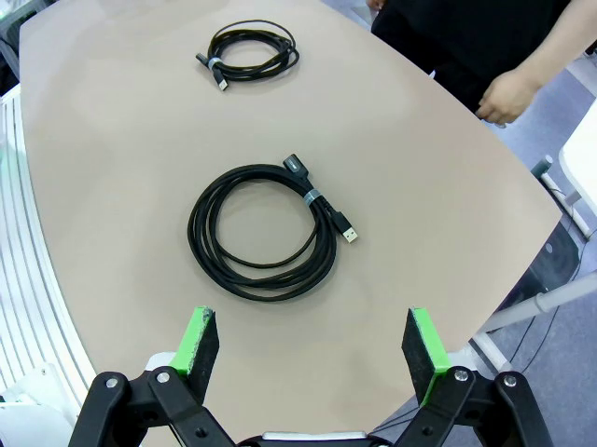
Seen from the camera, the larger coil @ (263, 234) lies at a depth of 35.8 centimetres.
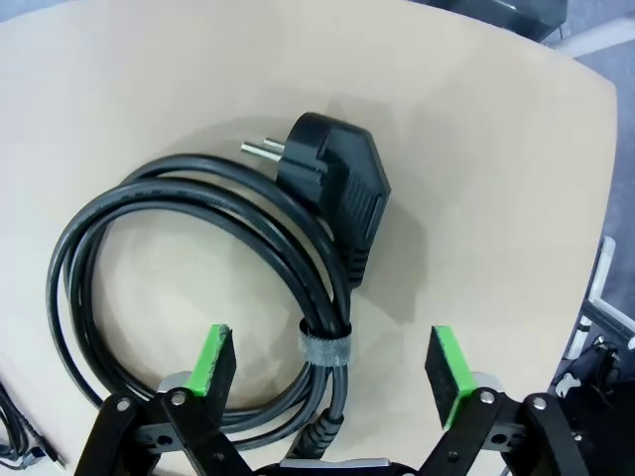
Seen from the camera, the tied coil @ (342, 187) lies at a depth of 12.2 centimetres.
